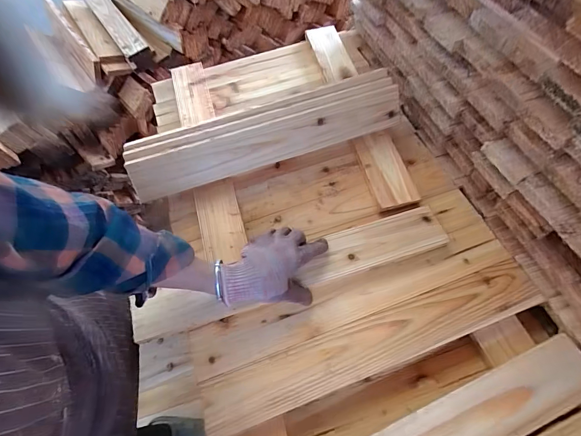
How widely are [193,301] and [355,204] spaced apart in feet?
1.017

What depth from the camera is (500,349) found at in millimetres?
472

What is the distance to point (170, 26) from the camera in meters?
0.939

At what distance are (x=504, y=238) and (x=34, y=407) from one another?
61.4cm

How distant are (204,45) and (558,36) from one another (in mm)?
927

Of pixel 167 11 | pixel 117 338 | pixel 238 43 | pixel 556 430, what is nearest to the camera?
pixel 556 430

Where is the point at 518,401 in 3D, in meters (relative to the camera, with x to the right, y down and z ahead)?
(0.282, 0.228, 0.422)

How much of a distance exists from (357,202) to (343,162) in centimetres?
8.8

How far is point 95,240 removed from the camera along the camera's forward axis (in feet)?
1.102

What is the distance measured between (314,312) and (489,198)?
34.7 cm

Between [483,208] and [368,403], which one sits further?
[483,208]

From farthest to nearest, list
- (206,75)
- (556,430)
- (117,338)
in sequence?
(206,75) → (117,338) → (556,430)

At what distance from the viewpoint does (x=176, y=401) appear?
103.5cm

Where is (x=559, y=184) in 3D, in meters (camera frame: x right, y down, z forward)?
(0.335, -0.042, 0.424)

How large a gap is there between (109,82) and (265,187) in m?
0.732

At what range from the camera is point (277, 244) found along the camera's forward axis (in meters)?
0.471

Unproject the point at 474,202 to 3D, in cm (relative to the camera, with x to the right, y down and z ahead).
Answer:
(31.4, -2.7, 57.8)

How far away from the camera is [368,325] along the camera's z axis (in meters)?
0.478

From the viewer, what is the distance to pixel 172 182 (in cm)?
55.4

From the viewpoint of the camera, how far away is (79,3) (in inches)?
45.43

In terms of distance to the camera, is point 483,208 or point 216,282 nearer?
point 216,282

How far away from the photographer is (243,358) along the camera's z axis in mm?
459

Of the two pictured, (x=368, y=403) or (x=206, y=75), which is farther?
(x=206, y=75)
